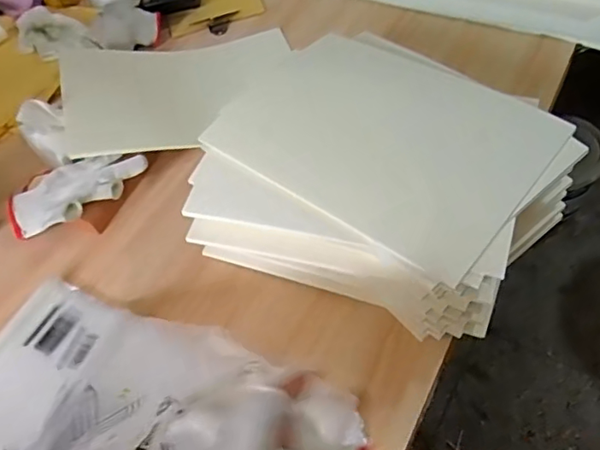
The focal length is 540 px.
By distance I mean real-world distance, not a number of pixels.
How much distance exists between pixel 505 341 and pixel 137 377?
3.615 feet

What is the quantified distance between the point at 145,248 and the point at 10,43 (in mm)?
532

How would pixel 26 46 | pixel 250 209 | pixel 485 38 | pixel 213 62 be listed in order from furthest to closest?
pixel 26 46 > pixel 485 38 > pixel 213 62 > pixel 250 209

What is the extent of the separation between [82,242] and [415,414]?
0.495 m

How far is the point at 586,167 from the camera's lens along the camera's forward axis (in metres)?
1.472

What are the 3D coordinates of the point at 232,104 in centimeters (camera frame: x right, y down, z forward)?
(-8.4, -15.2, 70.0)

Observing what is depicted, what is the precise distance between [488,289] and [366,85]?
31.1 centimetres

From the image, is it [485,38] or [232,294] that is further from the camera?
[485,38]

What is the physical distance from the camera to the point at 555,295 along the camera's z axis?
1.439m

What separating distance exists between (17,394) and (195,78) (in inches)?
18.34

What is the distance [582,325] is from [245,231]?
1.126m

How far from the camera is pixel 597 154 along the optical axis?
1437 millimetres

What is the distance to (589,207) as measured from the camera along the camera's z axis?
1509 millimetres

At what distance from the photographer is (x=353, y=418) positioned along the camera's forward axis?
56.3cm

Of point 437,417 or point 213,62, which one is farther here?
point 437,417

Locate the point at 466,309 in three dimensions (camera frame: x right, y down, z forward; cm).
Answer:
(17.8, 9.1, 56.4)

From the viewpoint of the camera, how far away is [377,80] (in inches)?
27.15

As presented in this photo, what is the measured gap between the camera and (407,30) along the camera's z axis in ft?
3.047

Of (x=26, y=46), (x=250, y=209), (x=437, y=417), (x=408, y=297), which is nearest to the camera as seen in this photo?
(x=408, y=297)

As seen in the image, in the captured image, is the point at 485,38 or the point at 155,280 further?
the point at 485,38

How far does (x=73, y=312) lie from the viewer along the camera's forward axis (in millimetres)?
699

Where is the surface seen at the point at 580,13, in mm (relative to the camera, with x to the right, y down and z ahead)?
(496, -374, 918)

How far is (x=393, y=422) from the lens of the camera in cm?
57.2
